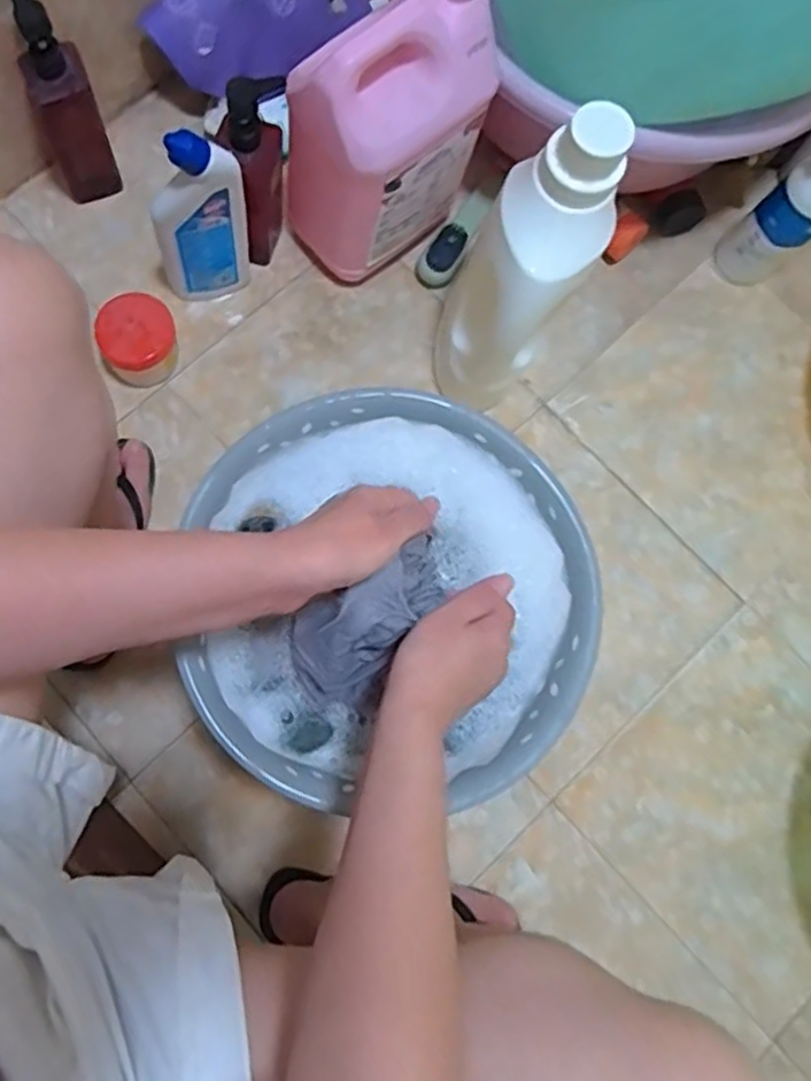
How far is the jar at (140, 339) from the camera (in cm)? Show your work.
Endpoints: (136, 292), (136, 387)
Real size ≈ 9.0 cm
Apparent size = 387 - 292 = 95 px
Focal length ≈ 740 px
Depth = focal length * real size / apparent size = 740 * 9.0 / 95 = 70.1 cm
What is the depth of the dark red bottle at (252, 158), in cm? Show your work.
Endpoints: (248, 77), (251, 263)
Real size ≈ 16.5 cm
Apparent size = sqrt((251 - 248)^2 + (263 - 77)^2) = 186 px
Depth = focal length * real size / apparent size = 740 * 16.5 / 186 = 65.6 cm
